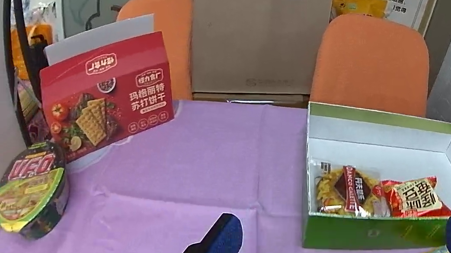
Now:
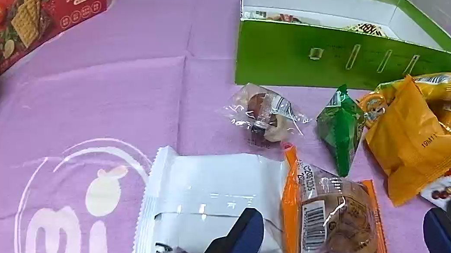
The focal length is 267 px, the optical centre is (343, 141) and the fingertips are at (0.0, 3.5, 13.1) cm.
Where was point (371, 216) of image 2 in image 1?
out of view
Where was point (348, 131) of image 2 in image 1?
out of view
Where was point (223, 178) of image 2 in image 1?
out of view
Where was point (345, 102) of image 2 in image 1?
out of view
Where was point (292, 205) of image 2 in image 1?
out of view
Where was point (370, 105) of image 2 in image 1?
out of view
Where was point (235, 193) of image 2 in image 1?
out of view
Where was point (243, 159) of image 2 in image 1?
out of view
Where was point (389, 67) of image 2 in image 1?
[438, 233]
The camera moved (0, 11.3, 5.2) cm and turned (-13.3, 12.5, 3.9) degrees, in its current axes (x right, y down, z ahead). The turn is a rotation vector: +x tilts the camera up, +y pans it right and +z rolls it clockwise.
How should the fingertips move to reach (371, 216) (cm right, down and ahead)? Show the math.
Match in image 1: out of view, so can't triangulate
Depth ≈ 14.8 cm
Right of the camera ≈ 1.6 cm
Down from the camera ≈ 4.3 cm
From the fingertips = (right, down, depth) − fingertips = (1.6, 4.3, 14.8) − (0.0, 3.5, 13.1) = (1.6, 0.8, 1.7) cm
Between the fingers? maybe
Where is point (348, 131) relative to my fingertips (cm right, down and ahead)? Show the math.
Match in image 1: out of view, so can't triangulate
Depth ≈ 19.3 cm
Right of the camera = (x − centre x) × depth / focal length = (348 − 343) × 19.3 / 267 = 0.4 cm
Down from the camera = (y − centre y) × depth / focal length = (131 − 141) × 19.3 / 267 = -0.7 cm
From the fingertips = (right, down, depth) − fingertips = (0.4, -0.7, 19.3) − (0.0, 3.5, 13.1) = (0.4, -4.2, 6.2) cm
Between the fingers? no
